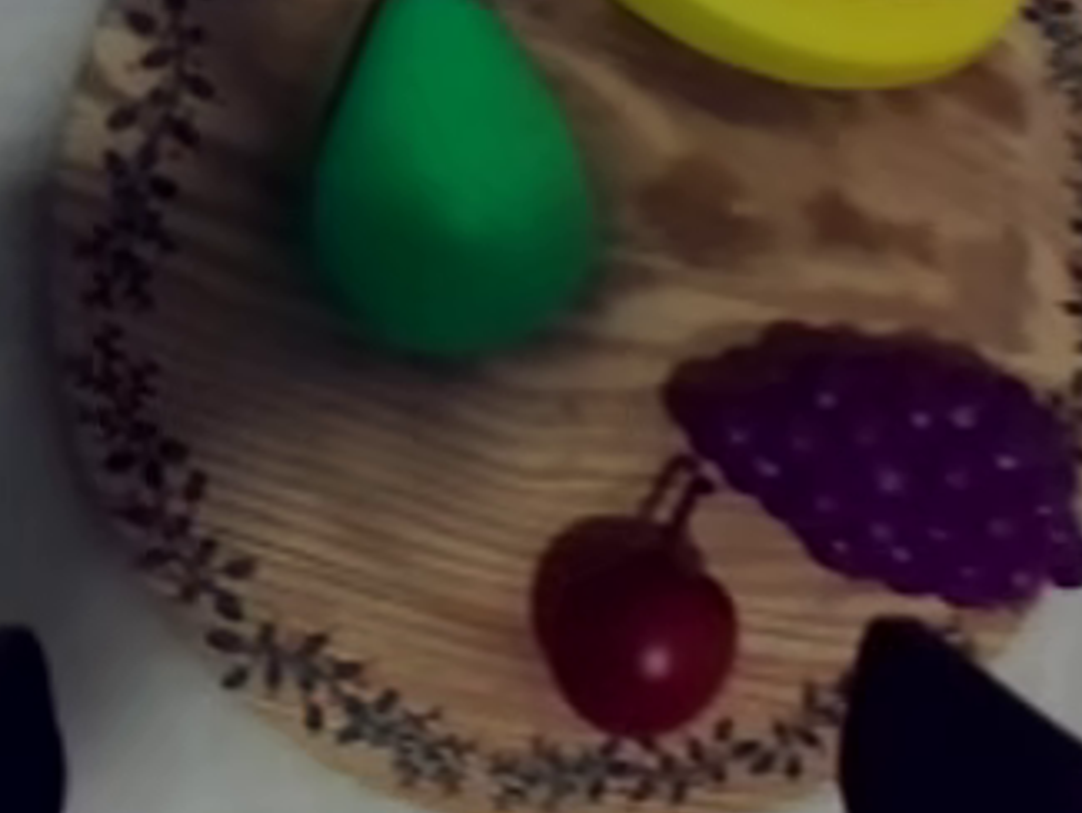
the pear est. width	59 millimeters.
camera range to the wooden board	309 millimeters.
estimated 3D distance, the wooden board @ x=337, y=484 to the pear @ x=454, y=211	80 millimeters.
